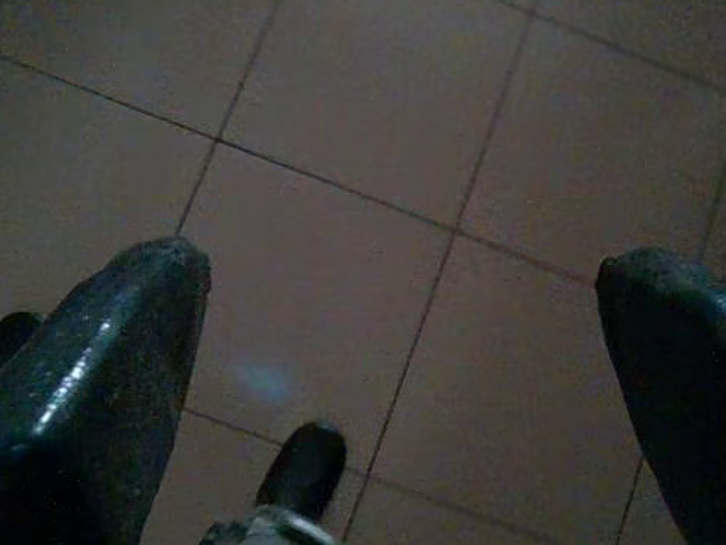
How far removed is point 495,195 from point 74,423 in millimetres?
679

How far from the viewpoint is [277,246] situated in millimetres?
675

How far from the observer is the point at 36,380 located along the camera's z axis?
6.1 cm

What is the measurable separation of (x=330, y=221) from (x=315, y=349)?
146 millimetres

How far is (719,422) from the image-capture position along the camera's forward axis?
69mm

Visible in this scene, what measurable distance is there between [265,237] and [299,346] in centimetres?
12.8

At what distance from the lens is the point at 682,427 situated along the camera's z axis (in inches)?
2.99

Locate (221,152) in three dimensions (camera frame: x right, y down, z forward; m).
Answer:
(-0.163, -0.139, 0.682)

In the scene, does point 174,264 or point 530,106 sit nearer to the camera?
point 174,264

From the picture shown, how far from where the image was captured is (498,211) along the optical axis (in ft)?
2.303

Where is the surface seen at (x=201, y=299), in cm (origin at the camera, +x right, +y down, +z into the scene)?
(-2.6, 0.4, 9.7)

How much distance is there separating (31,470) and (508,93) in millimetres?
735

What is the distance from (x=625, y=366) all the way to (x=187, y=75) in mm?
689

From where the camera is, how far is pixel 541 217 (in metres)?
0.707

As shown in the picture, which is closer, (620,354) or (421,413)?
(620,354)

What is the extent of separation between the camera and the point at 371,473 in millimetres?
668

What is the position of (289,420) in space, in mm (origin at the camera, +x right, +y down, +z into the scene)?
(-81, 161, 655)

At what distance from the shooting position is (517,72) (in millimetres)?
723

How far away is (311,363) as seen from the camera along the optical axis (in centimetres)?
66.5

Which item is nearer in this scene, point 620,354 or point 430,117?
point 620,354
